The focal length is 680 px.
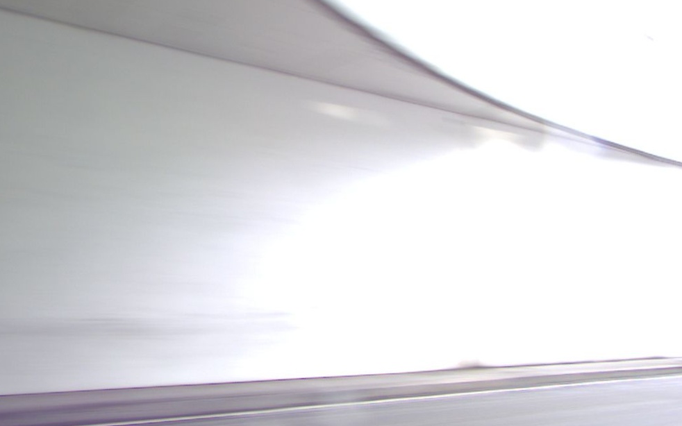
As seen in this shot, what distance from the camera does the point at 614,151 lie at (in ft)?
58.9

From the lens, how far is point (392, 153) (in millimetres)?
13017

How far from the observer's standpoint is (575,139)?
16.9 meters

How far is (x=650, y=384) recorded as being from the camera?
11941mm

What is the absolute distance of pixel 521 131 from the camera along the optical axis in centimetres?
1565

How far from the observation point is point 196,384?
843cm

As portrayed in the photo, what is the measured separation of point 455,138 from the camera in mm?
14139

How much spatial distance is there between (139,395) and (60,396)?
0.99m

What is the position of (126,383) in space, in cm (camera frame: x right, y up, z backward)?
(-261, -199, -791)

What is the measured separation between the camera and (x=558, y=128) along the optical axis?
1651 centimetres

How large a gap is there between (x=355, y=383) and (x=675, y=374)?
6529 mm

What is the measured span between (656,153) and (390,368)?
11.7 m

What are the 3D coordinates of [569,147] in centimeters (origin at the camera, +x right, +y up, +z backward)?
(495, 132, -1671)

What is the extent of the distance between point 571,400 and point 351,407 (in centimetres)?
324

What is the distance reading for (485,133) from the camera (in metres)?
14.7

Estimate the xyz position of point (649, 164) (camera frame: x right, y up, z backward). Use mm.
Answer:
(7549, 1066, -19059)
